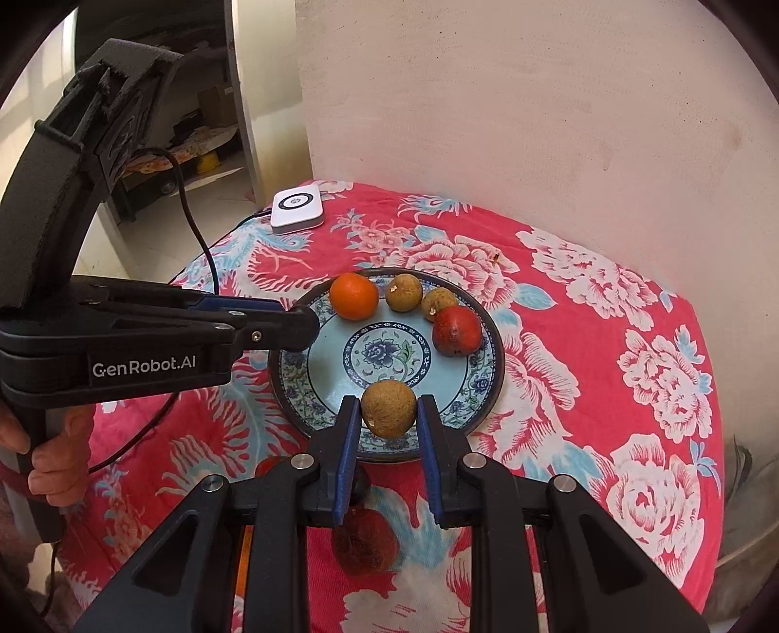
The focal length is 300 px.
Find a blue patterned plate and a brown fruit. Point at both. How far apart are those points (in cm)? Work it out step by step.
Blue patterned plate: pixel (487, 389), depth ~ 16.7 cm
Brown fruit: pixel (388, 408), depth ~ 11.6 cm
Gap in the image plane ~ 5.8 cm
Depth gap = 16.7 - 11.6 = 5.1 cm
Total distance = sqrt(gap in the image plane**2 + depth gap**2) = sqrt(5.8**2 + 5.1**2) = 7.7 cm
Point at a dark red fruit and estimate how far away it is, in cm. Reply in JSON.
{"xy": [362, 541], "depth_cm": 10.2}
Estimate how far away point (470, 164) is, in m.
0.289
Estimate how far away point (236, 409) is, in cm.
17.0
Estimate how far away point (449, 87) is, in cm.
23.4
